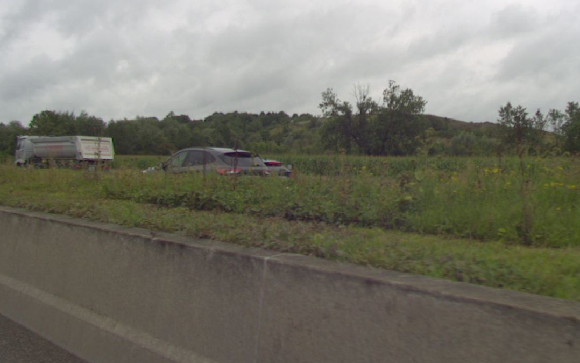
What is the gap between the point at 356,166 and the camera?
552 centimetres

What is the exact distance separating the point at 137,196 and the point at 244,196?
188 centimetres

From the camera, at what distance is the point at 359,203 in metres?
4.99

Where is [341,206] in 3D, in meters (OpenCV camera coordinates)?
(0.52, 0.24, 5.31)

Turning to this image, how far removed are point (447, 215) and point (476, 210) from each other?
233 mm

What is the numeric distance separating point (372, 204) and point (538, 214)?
1.42 metres

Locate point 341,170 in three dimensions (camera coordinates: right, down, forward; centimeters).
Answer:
(56, -11, 576)

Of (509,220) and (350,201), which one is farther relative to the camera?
(350,201)

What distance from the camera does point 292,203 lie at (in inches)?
213

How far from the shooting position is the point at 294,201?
5170 millimetres

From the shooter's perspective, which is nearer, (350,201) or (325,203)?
(350,201)

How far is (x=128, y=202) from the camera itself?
687 centimetres

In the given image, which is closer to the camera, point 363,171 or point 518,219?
point 518,219

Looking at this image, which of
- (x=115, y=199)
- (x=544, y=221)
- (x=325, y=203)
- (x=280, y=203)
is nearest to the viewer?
(x=544, y=221)

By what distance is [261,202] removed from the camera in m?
5.84

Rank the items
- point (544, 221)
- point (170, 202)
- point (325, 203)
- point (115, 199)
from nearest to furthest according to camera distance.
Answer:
point (544, 221) < point (325, 203) < point (170, 202) < point (115, 199)

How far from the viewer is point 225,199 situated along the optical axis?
5833 millimetres

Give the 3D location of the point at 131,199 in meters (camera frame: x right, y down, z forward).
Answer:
(-2.05, 0.22, 7.26)

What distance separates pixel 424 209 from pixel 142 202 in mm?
3832

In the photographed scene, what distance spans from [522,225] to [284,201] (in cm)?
261

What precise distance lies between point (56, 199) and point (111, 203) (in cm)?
113

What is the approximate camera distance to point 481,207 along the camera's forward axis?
4.40 m

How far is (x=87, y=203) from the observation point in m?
7.17
